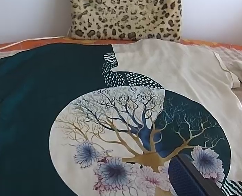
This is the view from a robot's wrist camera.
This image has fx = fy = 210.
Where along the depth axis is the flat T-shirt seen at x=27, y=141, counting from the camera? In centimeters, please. 29.0cm
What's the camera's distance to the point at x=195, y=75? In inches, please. 19.3in
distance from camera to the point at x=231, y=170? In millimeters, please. 275mm
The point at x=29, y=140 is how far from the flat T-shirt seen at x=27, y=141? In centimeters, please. 0.3cm
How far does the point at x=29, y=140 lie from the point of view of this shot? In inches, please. 11.5in
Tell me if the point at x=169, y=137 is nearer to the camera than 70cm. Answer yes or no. yes
